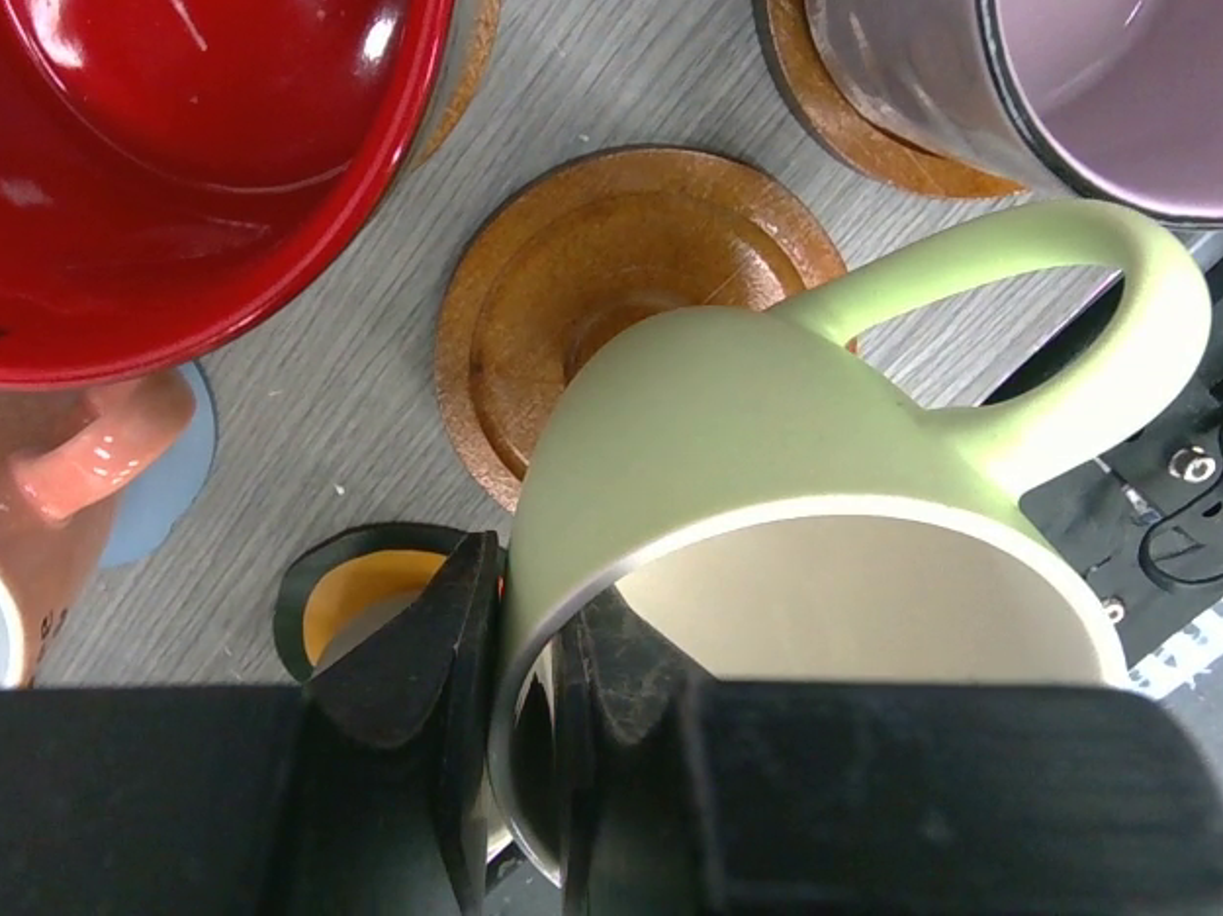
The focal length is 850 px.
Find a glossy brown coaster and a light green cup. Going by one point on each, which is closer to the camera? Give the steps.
Glossy brown coaster: pixel (588, 271), depth ≈ 20.8 cm
Light green cup: pixel (803, 466), depth ≈ 9.8 cm
Depths: 9.8 < 20.8
Closer: light green cup
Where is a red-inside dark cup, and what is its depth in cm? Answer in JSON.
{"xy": [98, 153], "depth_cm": 16.5}
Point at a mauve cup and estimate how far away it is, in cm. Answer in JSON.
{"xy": [1155, 75], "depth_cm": 17.0}
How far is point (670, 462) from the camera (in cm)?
10.7
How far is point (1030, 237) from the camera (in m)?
0.120
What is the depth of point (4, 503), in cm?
15.3
